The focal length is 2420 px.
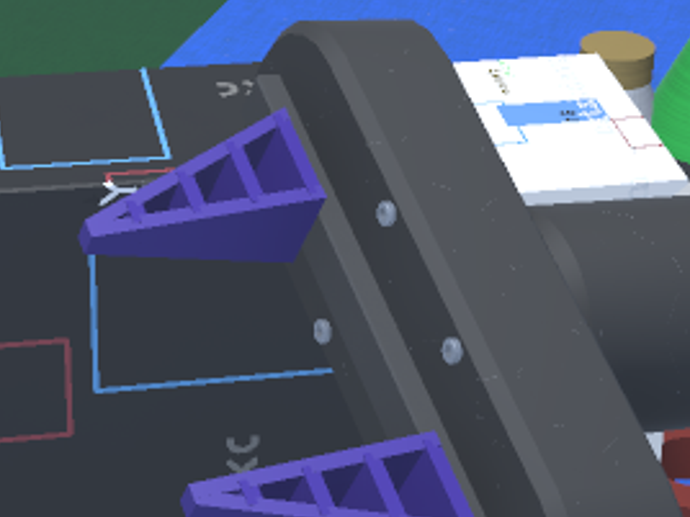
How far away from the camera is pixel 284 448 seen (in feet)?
2.24

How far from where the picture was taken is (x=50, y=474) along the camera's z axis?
0.67 meters

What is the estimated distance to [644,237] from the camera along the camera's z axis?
19.20 inches

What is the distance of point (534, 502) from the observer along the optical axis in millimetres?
437

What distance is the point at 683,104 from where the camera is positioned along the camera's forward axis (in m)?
0.92

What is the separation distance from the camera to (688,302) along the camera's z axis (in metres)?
0.48

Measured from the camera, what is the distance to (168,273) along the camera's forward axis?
649 millimetres
